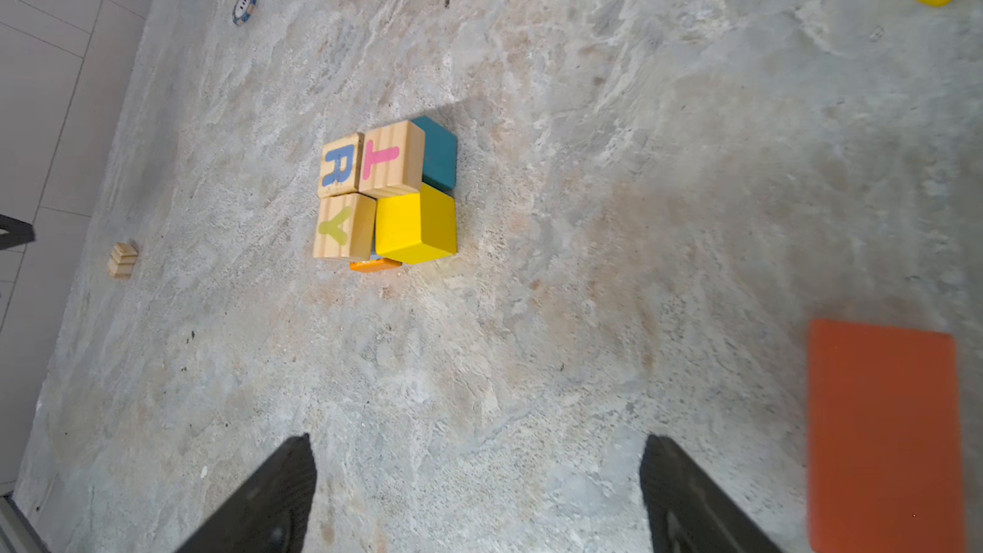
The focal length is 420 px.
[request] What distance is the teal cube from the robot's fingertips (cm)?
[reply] 14.9 cm
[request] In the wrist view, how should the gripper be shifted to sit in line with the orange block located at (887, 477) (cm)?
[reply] 11.1 cm right; 1.9 cm down
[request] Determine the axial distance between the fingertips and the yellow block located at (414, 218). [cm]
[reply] 12.1 cm
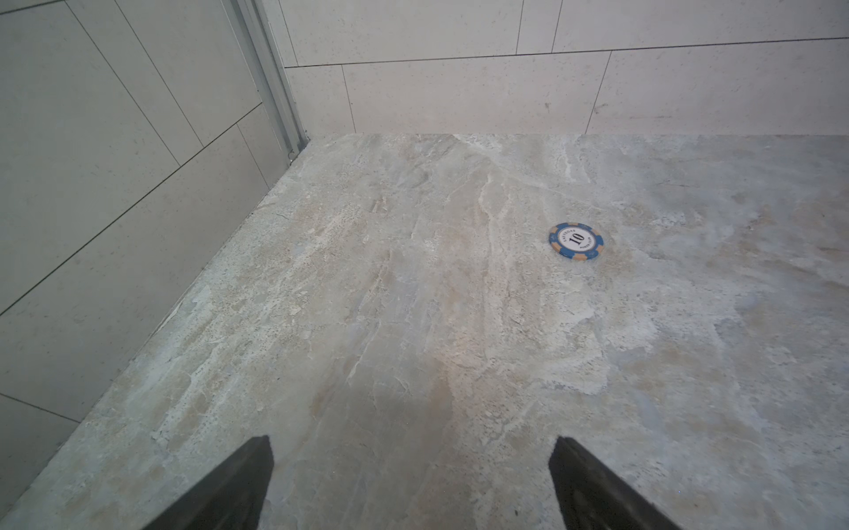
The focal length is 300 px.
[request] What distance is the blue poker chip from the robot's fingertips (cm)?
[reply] 21.8 cm
